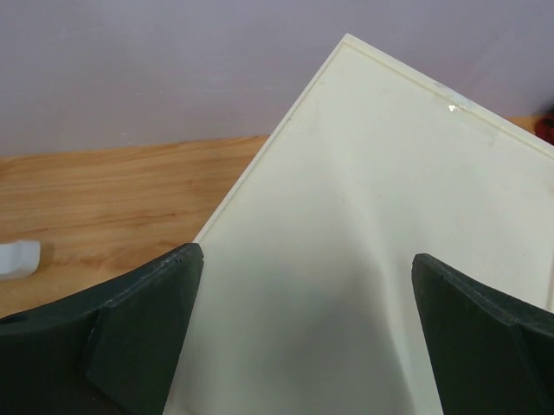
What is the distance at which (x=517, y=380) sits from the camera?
0.071 metres

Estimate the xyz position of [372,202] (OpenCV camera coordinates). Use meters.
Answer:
(0.047, -0.002, 0.180)

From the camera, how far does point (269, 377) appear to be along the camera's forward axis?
0.146m

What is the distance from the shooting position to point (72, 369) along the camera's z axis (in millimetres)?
73

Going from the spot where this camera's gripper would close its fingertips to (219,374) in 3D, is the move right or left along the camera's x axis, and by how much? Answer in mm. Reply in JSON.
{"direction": "left", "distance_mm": 33}

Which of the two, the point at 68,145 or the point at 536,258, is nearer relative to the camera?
the point at 536,258

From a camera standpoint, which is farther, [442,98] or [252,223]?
[442,98]

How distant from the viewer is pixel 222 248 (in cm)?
16.2

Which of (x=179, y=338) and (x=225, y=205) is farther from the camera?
(x=225, y=205)

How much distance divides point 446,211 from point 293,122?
0.090 m

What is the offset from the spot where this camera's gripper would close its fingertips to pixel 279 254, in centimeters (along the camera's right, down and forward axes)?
(-1.0, 0.1, 1.6)

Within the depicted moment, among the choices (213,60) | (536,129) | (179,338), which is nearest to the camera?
(179,338)

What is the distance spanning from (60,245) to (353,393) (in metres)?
0.346

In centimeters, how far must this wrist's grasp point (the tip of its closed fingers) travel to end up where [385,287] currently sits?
4.4

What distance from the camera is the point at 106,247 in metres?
0.392

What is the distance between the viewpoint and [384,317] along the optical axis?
0.522ft

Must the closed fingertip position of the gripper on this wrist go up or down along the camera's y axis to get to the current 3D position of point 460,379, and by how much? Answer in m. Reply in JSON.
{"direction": "down", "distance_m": 0.027}

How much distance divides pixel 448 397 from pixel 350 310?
0.189 feet

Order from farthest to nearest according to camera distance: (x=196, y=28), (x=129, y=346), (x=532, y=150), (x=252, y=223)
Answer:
1. (x=196, y=28)
2. (x=532, y=150)
3. (x=252, y=223)
4. (x=129, y=346)

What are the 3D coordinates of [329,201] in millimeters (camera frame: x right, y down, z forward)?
(25, -3, 177)

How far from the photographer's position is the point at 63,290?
1.209 feet

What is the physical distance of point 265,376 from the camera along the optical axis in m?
0.146

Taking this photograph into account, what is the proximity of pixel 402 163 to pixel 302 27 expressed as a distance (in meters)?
0.216

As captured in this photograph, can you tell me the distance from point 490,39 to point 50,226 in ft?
1.699

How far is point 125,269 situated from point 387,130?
0.299 meters

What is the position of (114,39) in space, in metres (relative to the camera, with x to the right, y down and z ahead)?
(-0.134, -0.140, 0.320)

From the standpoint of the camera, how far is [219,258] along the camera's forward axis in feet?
0.527
